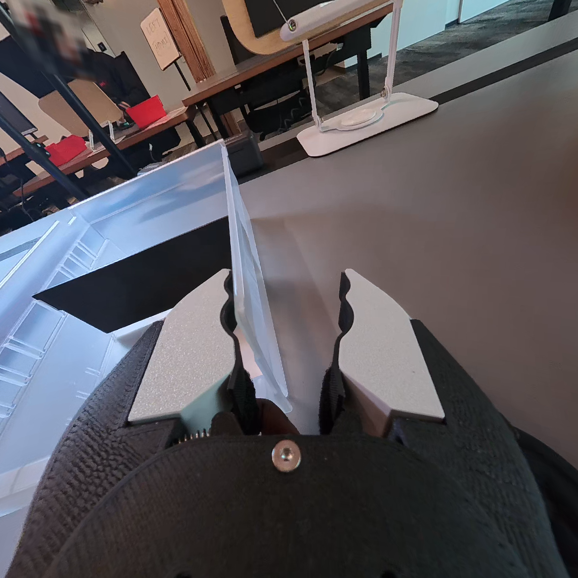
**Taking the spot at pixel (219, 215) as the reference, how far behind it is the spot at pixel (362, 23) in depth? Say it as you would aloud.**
Eighty-eight centimetres.

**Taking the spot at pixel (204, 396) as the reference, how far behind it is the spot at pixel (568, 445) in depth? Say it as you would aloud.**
Five centimetres.

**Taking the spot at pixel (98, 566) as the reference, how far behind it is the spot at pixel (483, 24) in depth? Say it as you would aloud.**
Three hundred five centimetres.

